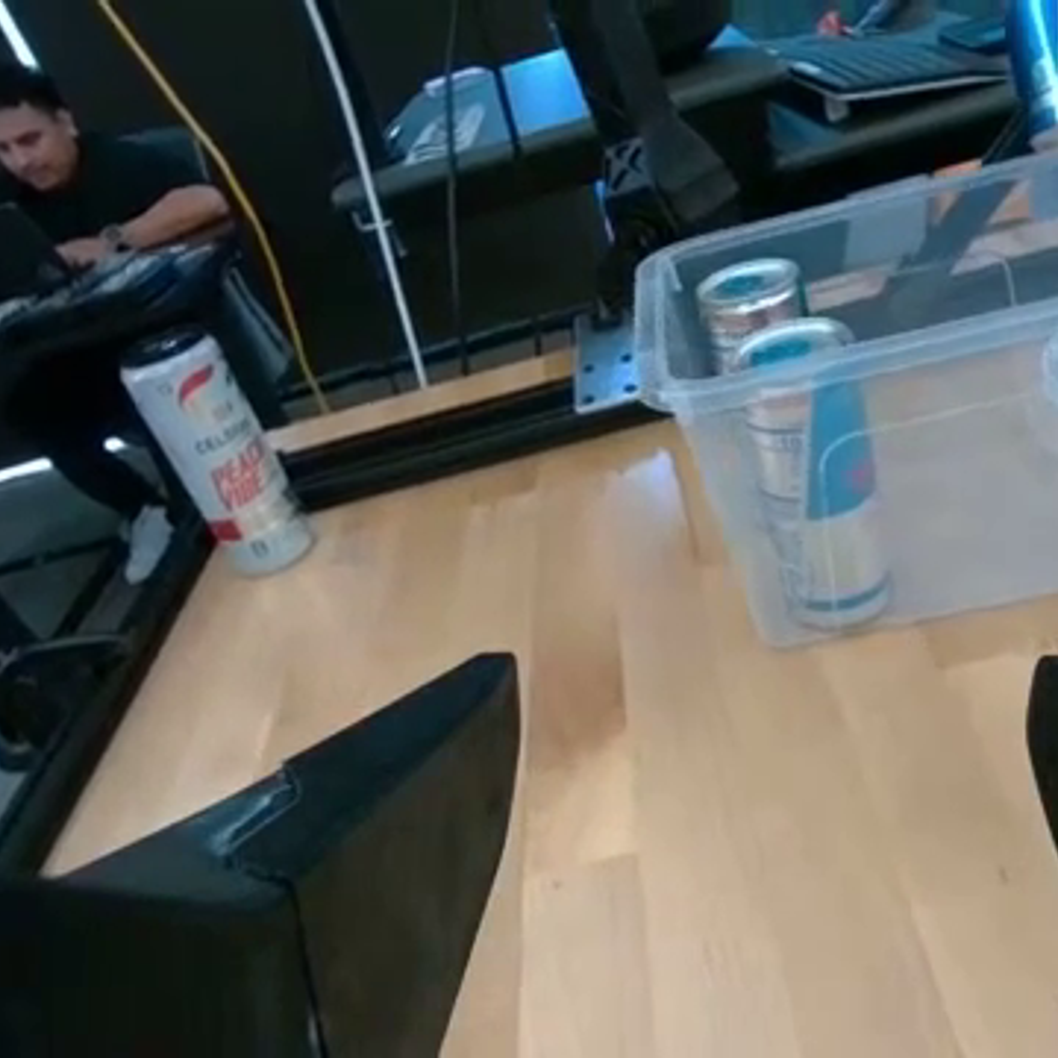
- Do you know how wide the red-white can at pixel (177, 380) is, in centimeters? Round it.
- around 6 centimeters
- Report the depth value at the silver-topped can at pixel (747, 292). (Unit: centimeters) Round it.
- around 46 centimeters
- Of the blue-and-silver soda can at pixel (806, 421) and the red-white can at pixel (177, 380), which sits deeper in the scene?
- the red-white can
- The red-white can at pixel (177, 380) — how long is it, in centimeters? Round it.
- around 16 centimeters
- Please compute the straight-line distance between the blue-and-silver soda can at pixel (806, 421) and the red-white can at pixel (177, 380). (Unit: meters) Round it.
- around 0.39 meters
